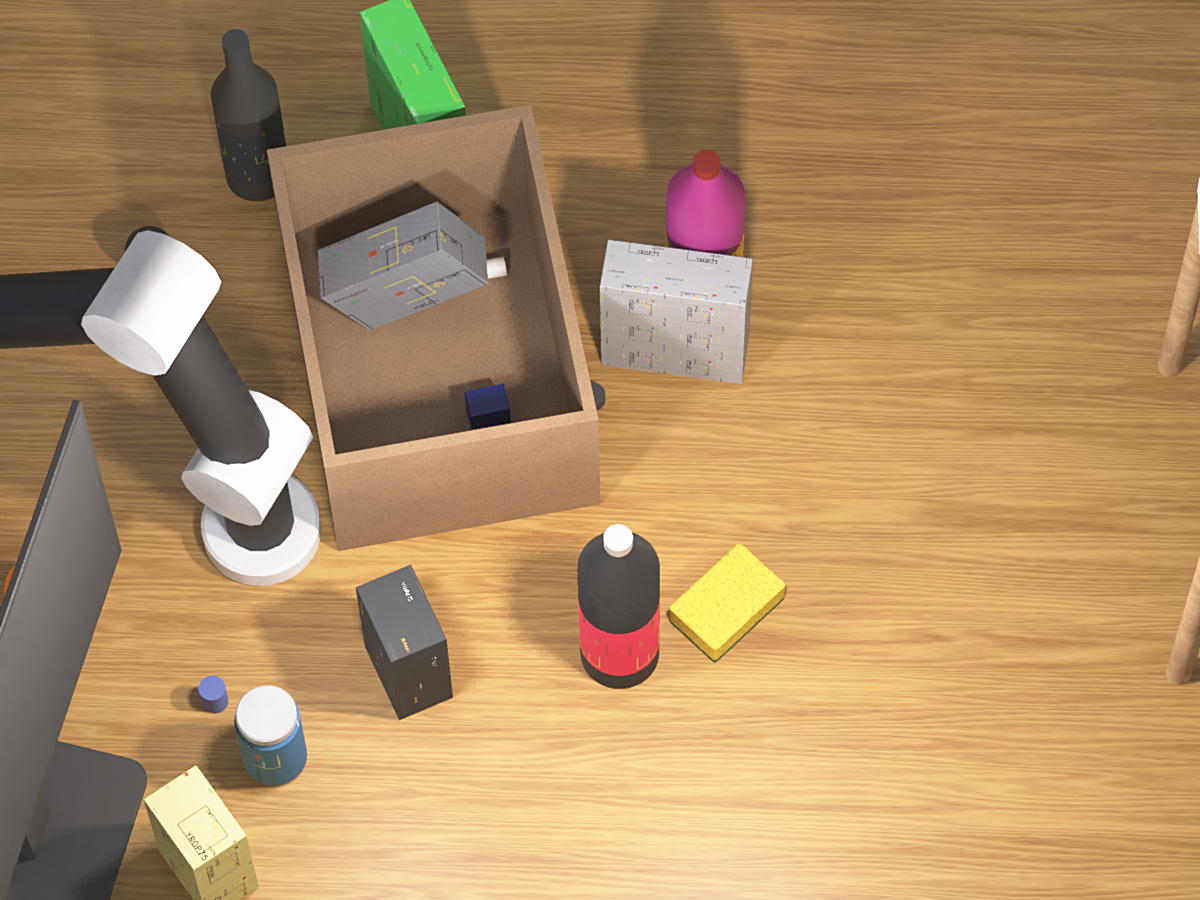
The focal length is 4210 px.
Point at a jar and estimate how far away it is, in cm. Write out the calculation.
Position in the image: (270, 735)
Edges: (239, 742), (302, 727)
Apparent span = √((302 − 239)² + (742 − 727)²) = 65 px
Actual span ≈ 6.9 cm
Depth = focal length × actual span / apparent span = 4210 × 6.9 / 65 = 446.9 cm
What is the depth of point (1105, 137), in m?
4.94
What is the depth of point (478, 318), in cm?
484.6
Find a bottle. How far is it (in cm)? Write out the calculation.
Position in the image: (246, 119)
Edges: (215, 120), (280, 109)
Apparent span = √((280 − 215)² + (120 − 109)²) = 66 px
Actual span ≈ 7.5 cm
Depth = focal length × actual span / apparent span = 4210 × 7.5 / 66 = 478.4 cm
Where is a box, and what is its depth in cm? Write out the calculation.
Position in the image: (402, 266)
Edges: (322, 297), (481, 235)
Apparent span = √((481 − 322)² + (297 − 235)²) = 171 px
Actual span ≈ 19.4 cm
Depth = focal length × actual span / apparent span = 4210 × 19.4 / 171 = 477.6 cm
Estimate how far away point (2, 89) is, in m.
4.99
